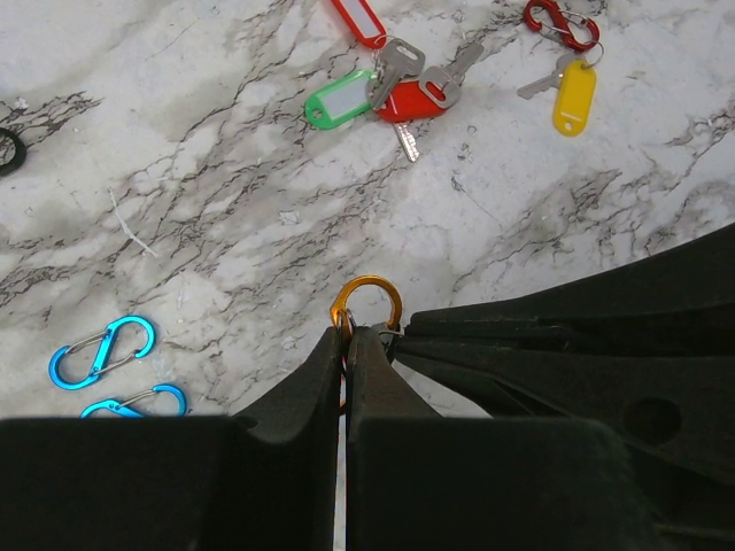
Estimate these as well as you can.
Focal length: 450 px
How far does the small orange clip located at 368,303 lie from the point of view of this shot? 25.1 centimeters
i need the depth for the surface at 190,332 23.4 centimeters
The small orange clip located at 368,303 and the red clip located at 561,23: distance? 21.4 centimeters
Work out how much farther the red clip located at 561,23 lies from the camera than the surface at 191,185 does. 4.0 centimeters
